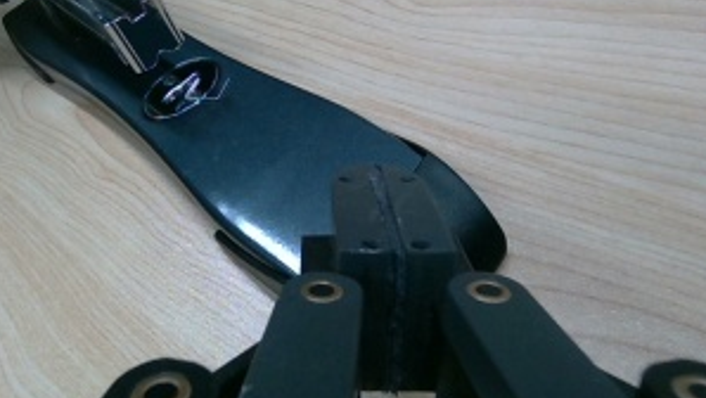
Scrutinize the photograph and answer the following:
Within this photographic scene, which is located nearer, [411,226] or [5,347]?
[411,226]

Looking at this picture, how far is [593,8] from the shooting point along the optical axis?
6.47 inches

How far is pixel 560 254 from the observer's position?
0.120m

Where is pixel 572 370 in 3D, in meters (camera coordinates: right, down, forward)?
(0.023, 0.018, 0.057)

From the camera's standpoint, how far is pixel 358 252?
0.076 m

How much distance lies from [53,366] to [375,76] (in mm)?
125

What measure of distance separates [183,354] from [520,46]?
132 millimetres

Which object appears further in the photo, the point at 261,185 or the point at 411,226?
the point at 261,185

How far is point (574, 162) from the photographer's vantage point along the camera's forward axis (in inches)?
5.25

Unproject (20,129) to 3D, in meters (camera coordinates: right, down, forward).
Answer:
(-0.133, -0.028, 0.197)

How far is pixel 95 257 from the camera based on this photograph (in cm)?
15.0

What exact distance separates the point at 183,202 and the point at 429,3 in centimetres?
11.2

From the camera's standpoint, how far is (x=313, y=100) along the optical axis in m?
0.149

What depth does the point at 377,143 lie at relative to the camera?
127mm

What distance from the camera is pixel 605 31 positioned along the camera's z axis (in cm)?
15.7

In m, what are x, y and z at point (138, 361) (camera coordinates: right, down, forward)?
(-0.054, 0.040, 0.128)

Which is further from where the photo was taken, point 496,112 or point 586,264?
point 496,112

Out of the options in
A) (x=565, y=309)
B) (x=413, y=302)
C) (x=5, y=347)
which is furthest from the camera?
(x=5, y=347)

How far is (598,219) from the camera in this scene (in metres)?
0.123

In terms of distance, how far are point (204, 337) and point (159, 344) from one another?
0.040 ft

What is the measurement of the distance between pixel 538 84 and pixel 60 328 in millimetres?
151

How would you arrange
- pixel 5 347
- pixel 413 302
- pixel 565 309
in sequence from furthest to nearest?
pixel 5 347
pixel 565 309
pixel 413 302
